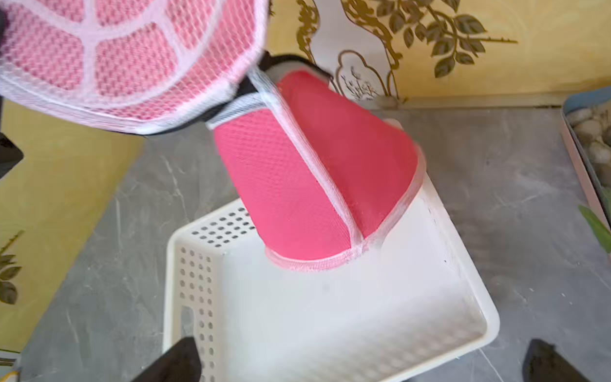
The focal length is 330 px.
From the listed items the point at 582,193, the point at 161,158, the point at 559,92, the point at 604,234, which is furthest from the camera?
the point at 161,158

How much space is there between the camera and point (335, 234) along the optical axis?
0.632ft

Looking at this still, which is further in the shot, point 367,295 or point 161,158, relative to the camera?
point 161,158

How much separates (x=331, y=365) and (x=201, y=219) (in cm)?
24.3

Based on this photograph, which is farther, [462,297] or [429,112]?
[429,112]

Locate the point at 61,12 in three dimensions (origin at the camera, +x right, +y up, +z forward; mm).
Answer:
(-110, 77, 165)

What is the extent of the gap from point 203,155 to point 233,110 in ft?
1.671

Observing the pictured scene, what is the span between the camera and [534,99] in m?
0.417

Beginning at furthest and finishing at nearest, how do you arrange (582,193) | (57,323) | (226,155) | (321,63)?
(57,323), (321,63), (582,193), (226,155)

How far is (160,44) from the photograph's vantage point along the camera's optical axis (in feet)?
0.535

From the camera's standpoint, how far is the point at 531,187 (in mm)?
363

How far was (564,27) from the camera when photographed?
1.093 ft

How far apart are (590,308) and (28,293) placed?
877mm

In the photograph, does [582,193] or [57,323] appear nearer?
[582,193]

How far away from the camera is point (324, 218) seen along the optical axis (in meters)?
0.191

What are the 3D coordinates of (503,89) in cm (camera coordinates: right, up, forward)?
(29.1, 13.9, 43.8)

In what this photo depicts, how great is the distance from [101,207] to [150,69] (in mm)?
729

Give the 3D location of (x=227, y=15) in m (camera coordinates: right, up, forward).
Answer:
(-0.035, 0.076, 0.154)

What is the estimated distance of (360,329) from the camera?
38.7 cm

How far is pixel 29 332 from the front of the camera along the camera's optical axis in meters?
0.697

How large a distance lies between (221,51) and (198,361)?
121mm

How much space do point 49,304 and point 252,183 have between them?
643 millimetres

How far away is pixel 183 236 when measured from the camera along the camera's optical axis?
488 mm
